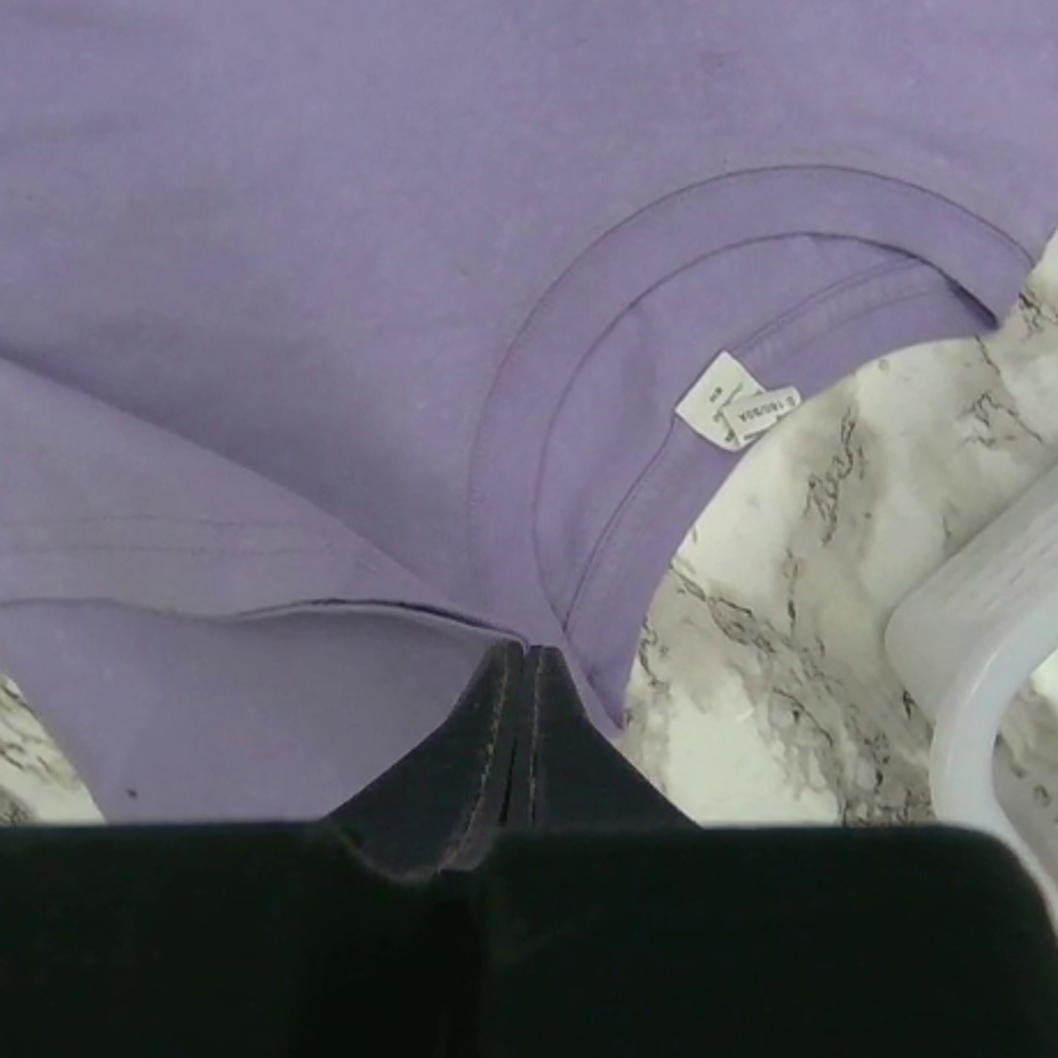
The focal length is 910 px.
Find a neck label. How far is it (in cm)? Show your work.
Position in the image: (736, 404)
Opposite edges: (703, 375), (769, 429)
Span in the image = √((769 - 703)² + (429 - 375)²) = 85 px
True span ≈ 2.6 cm
Distance from the camera = focal length × true span / span in the image = 910 × 2.6 / 85 = 27.8 cm
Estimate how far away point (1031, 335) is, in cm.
29.3
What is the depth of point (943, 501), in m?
0.30
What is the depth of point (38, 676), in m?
0.24
